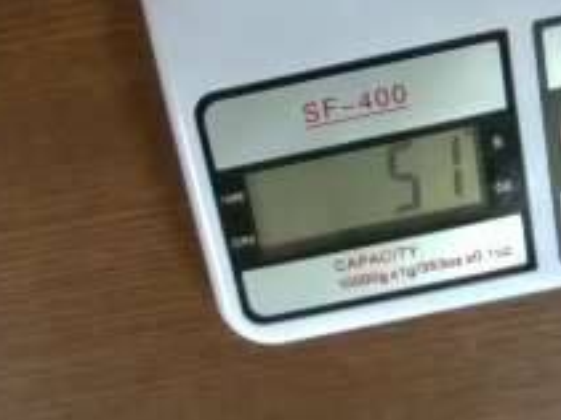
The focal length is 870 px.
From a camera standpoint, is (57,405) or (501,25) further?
(57,405)

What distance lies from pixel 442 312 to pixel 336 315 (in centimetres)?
3.2

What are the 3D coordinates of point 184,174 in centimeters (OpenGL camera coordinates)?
(-2.1, 0.8, -19.2)

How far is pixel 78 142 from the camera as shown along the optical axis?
0.690 feet

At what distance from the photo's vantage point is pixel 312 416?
0.22 meters

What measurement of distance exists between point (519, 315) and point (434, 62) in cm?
7.2

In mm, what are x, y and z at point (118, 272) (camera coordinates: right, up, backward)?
(-41, -16, -217)

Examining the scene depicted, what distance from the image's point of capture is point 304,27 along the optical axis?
0.18m

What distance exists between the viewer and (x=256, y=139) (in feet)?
0.62

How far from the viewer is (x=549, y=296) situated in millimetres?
217

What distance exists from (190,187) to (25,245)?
0.05m

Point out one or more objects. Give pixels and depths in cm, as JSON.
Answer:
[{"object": "white scale", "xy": [479, 118], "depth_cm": 18.9}]

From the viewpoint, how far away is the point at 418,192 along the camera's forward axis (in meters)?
0.19

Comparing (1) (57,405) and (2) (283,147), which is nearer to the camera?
(2) (283,147)

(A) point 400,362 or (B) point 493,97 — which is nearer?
(B) point 493,97

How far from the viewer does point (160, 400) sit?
0.22 metres

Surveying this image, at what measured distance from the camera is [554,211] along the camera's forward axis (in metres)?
0.20
